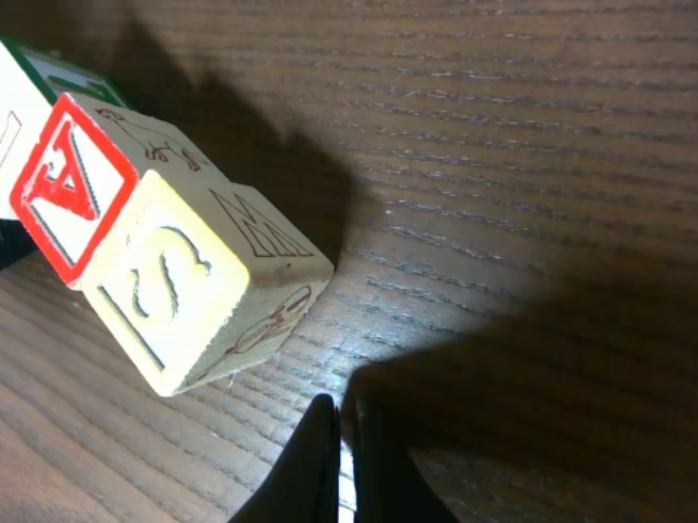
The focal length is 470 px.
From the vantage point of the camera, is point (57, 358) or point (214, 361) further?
point (57, 358)

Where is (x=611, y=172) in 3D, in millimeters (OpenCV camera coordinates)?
(44, -15, 79)

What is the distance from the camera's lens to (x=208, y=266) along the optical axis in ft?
0.253

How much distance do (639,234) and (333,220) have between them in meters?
0.055

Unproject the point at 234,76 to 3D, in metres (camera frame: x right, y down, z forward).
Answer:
(-0.027, -0.044, 0.110)

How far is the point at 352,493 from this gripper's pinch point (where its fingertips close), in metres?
0.015

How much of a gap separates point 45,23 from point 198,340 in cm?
12.4

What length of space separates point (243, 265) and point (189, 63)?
0.068 meters

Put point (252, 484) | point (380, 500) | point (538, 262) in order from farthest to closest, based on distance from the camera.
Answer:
1. point (252, 484)
2. point (538, 262)
3. point (380, 500)

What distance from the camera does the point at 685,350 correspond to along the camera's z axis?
75mm

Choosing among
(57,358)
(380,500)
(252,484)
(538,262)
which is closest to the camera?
(380,500)

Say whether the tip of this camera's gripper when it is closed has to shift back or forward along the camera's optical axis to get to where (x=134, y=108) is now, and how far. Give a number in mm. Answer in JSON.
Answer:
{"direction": "forward", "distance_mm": 29}

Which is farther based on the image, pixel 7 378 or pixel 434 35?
pixel 7 378

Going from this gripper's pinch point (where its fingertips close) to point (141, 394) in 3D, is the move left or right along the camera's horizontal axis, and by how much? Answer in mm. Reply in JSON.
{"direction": "left", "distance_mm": 53}

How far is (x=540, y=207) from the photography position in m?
0.084

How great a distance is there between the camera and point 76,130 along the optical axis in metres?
0.089

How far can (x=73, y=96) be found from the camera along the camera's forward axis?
91 mm

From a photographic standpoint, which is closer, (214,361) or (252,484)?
(214,361)

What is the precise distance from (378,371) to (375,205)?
34mm

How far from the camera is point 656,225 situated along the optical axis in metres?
0.077

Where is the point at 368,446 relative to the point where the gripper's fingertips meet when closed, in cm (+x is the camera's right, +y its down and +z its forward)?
(0.5, -0.7, -2.4)

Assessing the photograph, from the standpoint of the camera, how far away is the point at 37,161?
0.093m

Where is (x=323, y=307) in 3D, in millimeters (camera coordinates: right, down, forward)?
(-6, 10, 101)

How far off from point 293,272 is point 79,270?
0.138 ft

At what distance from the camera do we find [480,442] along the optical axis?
0.088 m

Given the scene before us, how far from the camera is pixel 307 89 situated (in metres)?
0.102
